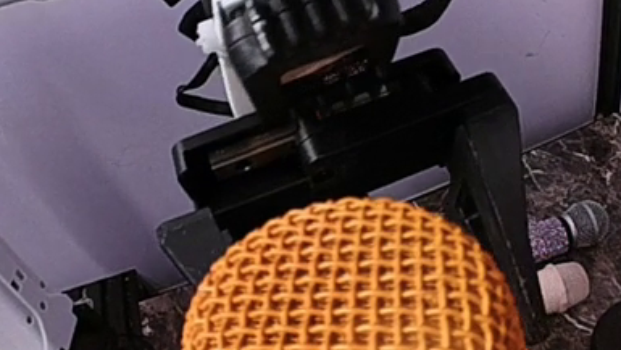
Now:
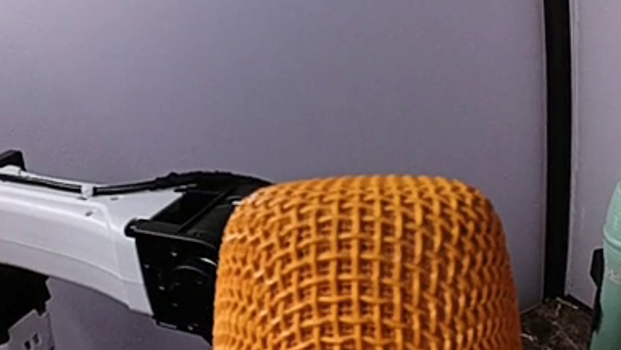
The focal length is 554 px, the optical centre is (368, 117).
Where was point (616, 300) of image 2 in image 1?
out of view
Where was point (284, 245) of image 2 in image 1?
moved
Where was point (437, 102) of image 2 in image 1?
out of view
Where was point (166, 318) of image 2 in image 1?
moved
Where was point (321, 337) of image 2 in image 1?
moved
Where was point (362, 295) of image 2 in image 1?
moved
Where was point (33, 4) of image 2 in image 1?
out of view
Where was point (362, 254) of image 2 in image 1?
moved
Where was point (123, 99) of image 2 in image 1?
out of view
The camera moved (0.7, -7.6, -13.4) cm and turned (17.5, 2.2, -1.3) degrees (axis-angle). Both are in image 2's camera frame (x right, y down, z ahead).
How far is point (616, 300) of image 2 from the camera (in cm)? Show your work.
Same point in image 1: out of view, so can't triangulate
Depth by eye ~ 36.3 cm
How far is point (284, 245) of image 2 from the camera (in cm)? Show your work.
Same point in image 1: it moved, so can't triangulate
Depth by eye ~ 6.6 cm
